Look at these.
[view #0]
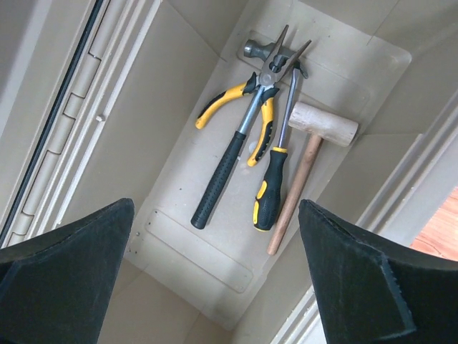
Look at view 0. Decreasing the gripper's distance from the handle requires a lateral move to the right.
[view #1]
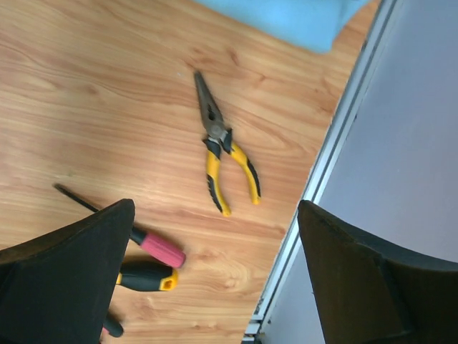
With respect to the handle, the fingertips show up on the right side of the frame.
